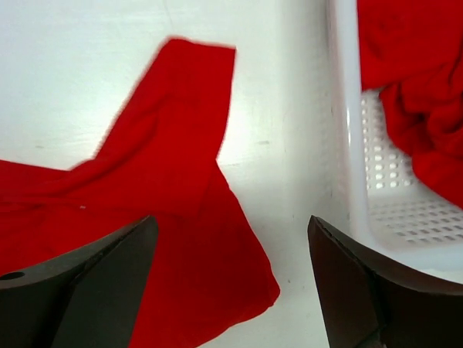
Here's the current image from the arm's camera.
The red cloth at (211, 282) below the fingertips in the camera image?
yes

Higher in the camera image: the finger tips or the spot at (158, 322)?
the finger tips

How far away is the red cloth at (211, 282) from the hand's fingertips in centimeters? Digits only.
14.7

